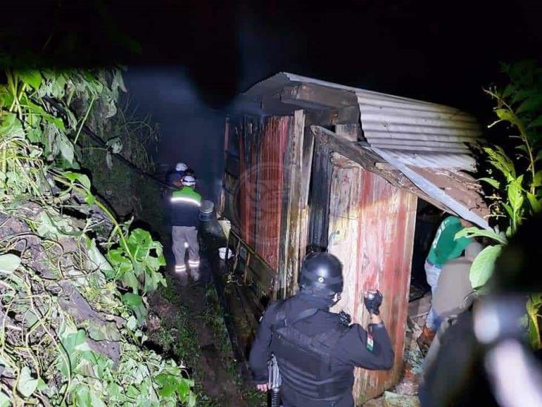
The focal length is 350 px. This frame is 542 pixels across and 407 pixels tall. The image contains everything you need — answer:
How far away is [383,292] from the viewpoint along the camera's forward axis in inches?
160

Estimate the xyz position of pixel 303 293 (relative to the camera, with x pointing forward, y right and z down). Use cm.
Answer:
(292, 27, 76)

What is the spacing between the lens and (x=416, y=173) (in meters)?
2.63

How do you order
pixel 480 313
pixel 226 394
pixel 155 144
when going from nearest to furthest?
pixel 480 313 < pixel 226 394 < pixel 155 144

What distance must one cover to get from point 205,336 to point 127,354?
391 cm

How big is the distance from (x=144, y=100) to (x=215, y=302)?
26.6 feet

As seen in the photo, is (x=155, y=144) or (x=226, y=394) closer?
(x=226, y=394)

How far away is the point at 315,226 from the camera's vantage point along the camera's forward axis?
13.9ft

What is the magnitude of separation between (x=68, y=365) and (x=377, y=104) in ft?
10.3

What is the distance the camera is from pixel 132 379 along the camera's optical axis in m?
2.14

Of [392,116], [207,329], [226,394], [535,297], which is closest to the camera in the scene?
[535,297]

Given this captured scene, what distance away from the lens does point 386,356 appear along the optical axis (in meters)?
2.70

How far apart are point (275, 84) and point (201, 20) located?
832 cm

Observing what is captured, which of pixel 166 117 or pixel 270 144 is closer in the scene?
pixel 270 144

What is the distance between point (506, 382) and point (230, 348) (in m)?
4.40

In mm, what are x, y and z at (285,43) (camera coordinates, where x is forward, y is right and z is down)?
(10898, 452, -5003)

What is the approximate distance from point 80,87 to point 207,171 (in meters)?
10.4

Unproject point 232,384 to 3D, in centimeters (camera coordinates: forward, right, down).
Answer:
(489, -53, 253)

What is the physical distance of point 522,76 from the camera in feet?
6.64

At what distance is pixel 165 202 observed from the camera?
396 inches

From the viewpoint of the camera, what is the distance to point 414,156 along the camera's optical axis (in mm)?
3090

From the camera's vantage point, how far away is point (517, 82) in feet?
6.64

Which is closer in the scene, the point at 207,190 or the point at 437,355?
the point at 437,355
